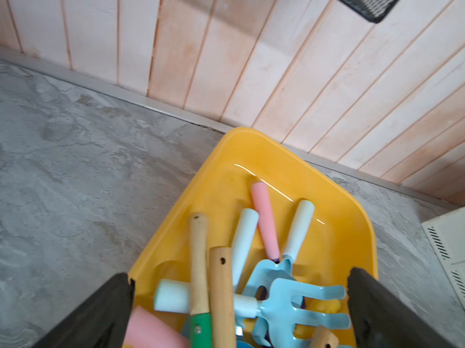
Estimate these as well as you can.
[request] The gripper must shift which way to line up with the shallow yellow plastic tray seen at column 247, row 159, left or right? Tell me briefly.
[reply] Right, judging by the image.
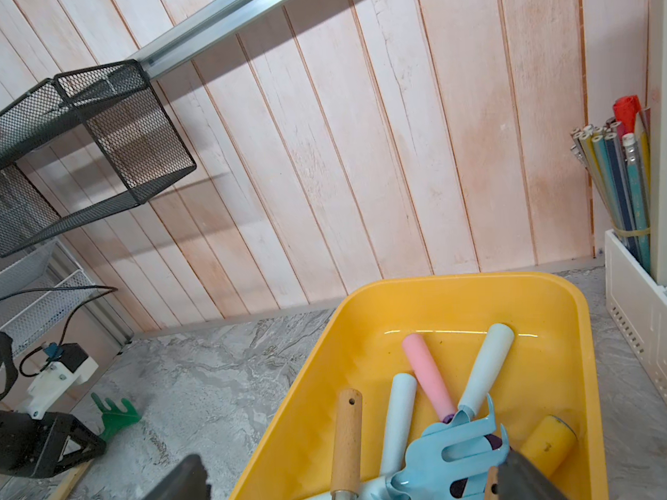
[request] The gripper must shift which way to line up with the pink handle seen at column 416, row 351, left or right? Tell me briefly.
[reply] Right, judging by the image.
